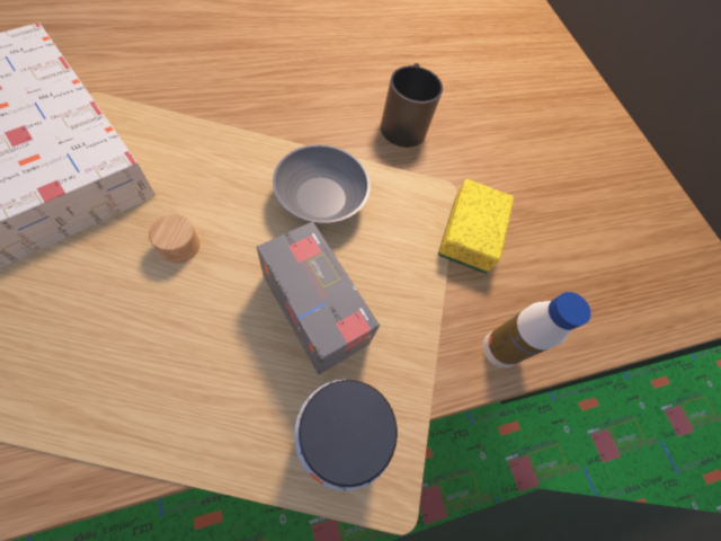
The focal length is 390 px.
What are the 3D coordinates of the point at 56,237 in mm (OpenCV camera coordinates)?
(-335, -37, 425)

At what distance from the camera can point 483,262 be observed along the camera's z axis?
462 mm

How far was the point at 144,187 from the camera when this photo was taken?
0.451 metres

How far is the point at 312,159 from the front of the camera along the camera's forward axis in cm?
50.2

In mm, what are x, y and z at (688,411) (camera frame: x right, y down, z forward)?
(1116, 481, 1310)

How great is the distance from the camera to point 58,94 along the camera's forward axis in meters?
0.446

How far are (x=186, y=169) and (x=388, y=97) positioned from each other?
281 mm

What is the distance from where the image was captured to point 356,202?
1.594 ft

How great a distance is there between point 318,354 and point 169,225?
0.225m

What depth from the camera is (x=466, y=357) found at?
0.434m

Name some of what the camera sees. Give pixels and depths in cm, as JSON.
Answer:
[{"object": "jar", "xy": [346, 434], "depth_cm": 28.6}, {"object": "bottle", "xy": [536, 329], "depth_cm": 34.6}, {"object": "bowl", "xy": [321, 184], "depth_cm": 50.6}, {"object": "cylinder", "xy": [175, 238], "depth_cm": 41.5}]

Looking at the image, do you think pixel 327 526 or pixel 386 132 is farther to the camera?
pixel 327 526

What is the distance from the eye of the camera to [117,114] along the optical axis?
1.701 ft

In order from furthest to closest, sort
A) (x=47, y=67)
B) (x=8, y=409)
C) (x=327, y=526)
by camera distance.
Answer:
(x=327, y=526), (x=47, y=67), (x=8, y=409)

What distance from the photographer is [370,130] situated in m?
0.567

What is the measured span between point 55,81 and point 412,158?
17.69 inches

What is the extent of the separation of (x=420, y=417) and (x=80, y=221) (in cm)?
42.9

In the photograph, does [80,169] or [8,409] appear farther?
[80,169]
